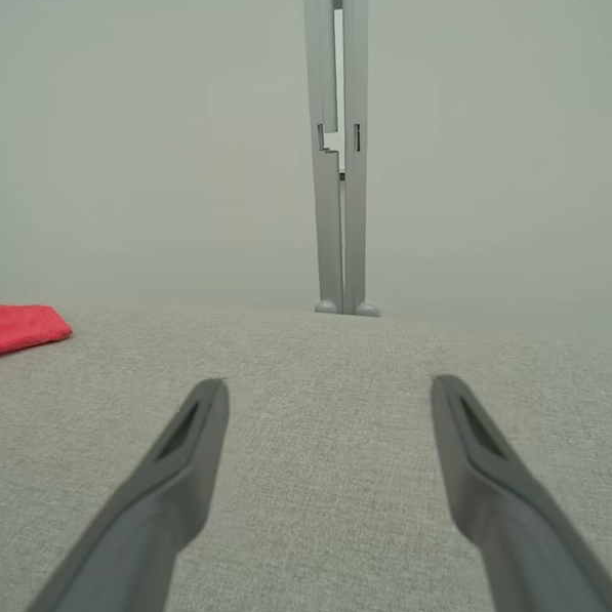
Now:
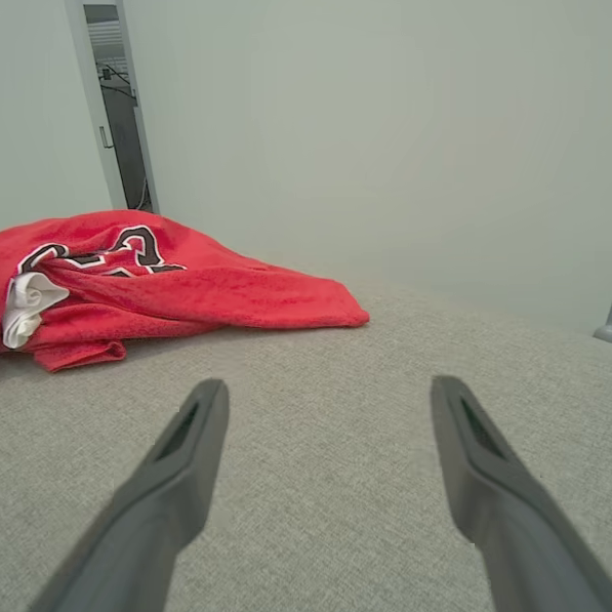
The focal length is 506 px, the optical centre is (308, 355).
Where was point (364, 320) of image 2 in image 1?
[67, 332]
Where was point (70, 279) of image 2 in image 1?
out of view
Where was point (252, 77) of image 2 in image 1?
out of view
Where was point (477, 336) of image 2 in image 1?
[170, 324]
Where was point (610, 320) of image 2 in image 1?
[323, 297]
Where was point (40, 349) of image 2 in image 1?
out of view
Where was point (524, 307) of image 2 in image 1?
[254, 299]
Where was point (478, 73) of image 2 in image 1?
[160, 106]
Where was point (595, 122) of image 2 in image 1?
[261, 138]
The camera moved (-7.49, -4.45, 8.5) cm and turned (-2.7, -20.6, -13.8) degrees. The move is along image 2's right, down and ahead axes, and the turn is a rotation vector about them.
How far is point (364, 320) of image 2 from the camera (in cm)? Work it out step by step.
Match in image 1: (67, 332)
Lens distortion: small
Corrected for the turn = (67, 332) rotated by (2.7, 20.6, 13.8) degrees = (276, 280)
Disparity in x = 276 - 364 = -88 px
Pixels from centre = 276 - 308 = -32 px
Depth = (focal length · move right - pixels from centre · move ahead) / disparity = (506 · (-7.49) - (-32) · 8.5) / (-88) = (-3789.94 - (-272)) / (-88) = -3517.94 / (-88) = 40.0 cm
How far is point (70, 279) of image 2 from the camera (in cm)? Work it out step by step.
Match in image 1: out of view, so can't triangulate
Depth by eye ≈ 36.7 cm
